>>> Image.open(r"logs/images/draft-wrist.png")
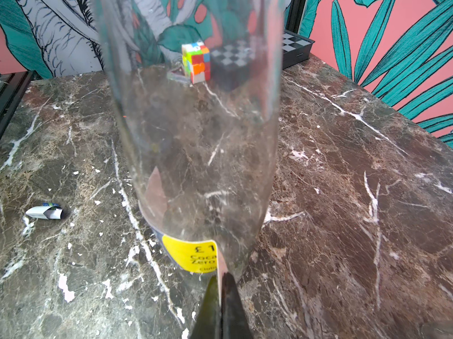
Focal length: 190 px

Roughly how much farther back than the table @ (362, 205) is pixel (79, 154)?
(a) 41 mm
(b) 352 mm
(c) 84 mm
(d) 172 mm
(a)
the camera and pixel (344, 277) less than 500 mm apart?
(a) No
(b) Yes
(b)
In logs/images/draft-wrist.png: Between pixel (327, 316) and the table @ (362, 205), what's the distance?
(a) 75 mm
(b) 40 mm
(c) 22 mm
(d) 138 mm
(d)
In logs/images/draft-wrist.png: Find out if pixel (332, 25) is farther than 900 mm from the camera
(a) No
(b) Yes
(a)
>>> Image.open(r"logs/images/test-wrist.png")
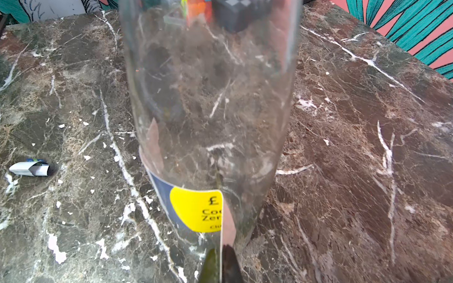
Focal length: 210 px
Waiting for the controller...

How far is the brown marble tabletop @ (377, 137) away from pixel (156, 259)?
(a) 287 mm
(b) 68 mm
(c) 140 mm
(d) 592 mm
(a)
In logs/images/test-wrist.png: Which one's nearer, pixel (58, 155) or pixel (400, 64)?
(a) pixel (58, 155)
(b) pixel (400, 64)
(a)
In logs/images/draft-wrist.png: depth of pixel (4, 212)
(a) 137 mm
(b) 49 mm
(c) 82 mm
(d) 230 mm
(d)
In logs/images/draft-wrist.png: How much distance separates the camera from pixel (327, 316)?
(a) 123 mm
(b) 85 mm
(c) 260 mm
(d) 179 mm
(d)
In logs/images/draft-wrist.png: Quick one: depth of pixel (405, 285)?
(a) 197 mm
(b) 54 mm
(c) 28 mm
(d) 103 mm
(a)
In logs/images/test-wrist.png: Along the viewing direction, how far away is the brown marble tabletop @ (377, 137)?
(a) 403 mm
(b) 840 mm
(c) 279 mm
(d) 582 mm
(c)
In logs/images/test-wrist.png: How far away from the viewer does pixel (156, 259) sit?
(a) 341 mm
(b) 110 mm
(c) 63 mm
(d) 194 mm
(d)
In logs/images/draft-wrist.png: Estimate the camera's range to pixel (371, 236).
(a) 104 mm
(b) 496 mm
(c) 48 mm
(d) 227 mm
(d)
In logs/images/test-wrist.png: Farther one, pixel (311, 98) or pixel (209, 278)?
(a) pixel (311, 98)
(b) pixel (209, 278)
(a)
